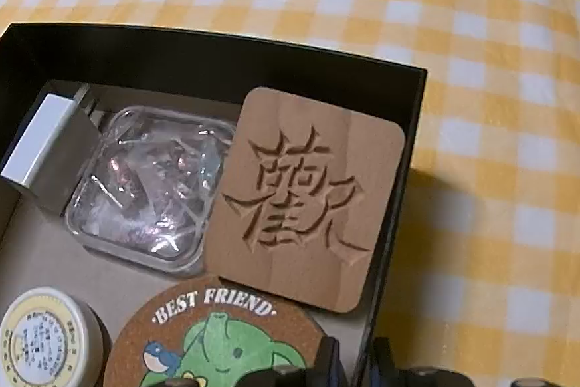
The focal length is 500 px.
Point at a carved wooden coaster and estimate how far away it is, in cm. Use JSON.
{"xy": [304, 197], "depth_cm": 18.3}
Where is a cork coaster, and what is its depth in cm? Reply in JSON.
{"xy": [214, 335], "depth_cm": 18.4}
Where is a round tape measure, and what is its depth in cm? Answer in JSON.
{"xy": [41, 350], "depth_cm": 16.9}
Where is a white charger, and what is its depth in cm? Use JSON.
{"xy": [41, 149], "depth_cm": 18.6}
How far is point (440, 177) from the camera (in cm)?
22.0
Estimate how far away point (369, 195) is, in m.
0.18
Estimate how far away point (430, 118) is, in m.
0.23
